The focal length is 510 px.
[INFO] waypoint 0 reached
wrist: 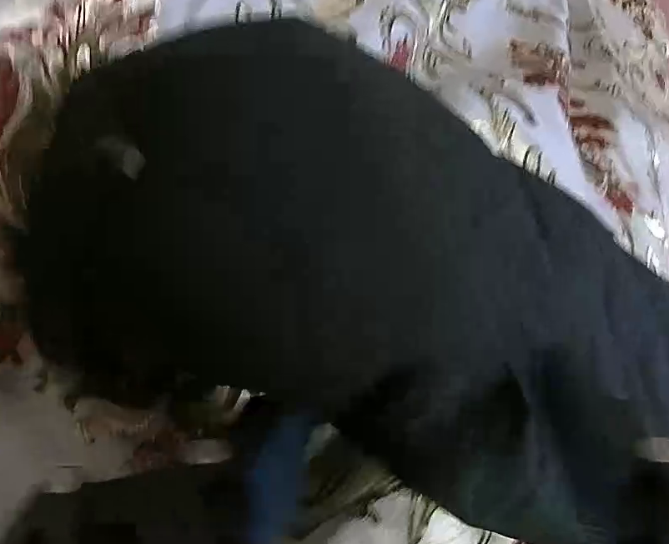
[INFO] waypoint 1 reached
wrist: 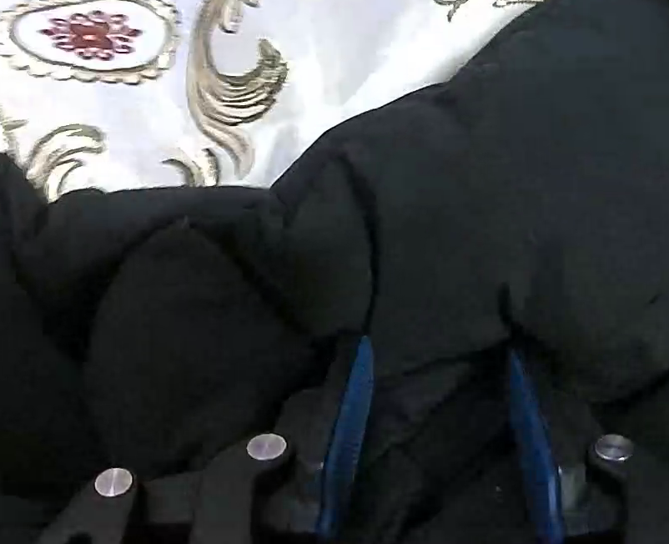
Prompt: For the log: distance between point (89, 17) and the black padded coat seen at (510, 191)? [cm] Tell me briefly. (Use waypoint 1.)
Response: Close to 19.6 centimeters.

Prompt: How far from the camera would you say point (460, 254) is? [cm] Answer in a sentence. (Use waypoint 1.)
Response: I'd estimate 9.4 centimeters.

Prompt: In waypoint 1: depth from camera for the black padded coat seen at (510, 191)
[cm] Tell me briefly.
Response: Estimated at 9.2 centimeters.

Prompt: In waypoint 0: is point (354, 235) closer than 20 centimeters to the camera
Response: yes

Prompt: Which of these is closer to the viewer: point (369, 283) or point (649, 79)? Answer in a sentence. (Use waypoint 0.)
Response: The closer one is point (369, 283).

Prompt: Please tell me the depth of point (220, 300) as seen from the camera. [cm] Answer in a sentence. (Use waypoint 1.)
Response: It's roughly 10.0 centimeters from the lens.

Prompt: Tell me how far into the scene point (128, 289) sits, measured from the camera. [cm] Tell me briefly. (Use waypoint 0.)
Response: 9.1 centimeters from the camera.

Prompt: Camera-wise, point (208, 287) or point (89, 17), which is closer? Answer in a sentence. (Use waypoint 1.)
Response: I'd say point (208, 287).

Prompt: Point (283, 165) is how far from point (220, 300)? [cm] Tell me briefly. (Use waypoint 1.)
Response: ~7.7 centimeters

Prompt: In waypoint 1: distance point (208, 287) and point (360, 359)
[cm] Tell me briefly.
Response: ~3.3 centimeters

